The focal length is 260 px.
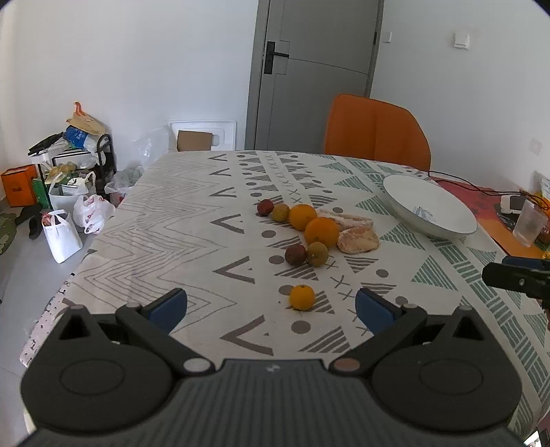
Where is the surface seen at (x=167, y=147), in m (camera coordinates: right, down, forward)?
(-0.673, -0.525, 1.480)

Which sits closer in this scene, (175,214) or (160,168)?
(175,214)

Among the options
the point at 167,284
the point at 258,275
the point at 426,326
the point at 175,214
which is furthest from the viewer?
the point at 175,214

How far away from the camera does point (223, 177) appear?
1.493ft

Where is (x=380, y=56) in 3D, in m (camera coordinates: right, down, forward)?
(0.774, -1.244, 1.410)

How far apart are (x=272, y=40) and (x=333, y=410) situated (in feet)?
5.96

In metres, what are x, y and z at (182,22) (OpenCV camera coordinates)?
(-0.582, -1.338, 1.163)

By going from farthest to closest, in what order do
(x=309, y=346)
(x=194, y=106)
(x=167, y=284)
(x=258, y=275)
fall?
(x=194, y=106), (x=258, y=275), (x=167, y=284), (x=309, y=346)

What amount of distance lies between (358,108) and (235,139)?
1.07m

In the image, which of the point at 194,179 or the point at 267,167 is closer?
the point at 194,179

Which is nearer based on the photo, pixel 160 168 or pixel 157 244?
pixel 157 244

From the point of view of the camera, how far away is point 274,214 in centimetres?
35.6

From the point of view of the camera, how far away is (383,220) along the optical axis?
398mm

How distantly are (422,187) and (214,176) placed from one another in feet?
1.42

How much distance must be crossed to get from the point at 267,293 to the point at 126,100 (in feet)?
5.89

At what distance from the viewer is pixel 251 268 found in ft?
0.93

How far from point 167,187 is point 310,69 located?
1.54 m

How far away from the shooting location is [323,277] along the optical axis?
0.28 meters

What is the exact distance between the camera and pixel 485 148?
770mm

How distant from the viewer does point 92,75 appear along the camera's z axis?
1.21 m

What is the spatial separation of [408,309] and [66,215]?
1558 millimetres

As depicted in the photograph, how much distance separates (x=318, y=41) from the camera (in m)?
1.37

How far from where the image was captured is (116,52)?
1.17 metres
